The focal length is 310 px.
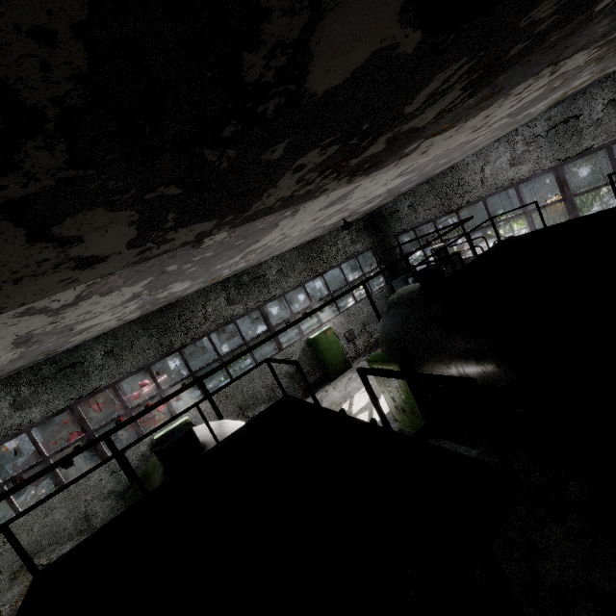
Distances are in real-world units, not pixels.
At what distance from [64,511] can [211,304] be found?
876 cm

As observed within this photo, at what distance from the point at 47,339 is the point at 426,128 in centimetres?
877

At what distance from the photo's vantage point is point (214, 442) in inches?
225

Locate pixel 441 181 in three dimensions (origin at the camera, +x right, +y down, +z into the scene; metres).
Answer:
(6.24, -5.92, 14.41)

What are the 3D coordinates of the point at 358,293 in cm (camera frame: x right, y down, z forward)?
(620, -183, 3781)

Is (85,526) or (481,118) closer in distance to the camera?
(481,118)

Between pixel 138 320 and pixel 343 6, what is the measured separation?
12898 mm

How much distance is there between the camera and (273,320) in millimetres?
40219

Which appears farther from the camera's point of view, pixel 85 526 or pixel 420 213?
pixel 420 213

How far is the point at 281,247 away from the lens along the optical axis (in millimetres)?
12742

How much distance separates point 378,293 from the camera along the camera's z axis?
59.9ft

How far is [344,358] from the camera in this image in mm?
16062

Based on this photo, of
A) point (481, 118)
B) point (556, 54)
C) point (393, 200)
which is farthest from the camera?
point (393, 200)

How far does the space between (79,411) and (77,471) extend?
35.1ft

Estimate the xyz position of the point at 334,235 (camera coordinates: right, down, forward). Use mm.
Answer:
(1477, -4055, 17188)

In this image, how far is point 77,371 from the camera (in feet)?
36.6

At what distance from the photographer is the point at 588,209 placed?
23.8m

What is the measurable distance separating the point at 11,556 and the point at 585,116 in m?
23.2

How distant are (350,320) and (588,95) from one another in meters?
12.3

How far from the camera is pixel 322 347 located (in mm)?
15531

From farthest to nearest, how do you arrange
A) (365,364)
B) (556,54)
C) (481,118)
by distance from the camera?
(365,364) > (481,118) > (556,54)

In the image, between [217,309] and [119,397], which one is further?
[217,309]

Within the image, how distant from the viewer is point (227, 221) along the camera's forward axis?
4.51 m
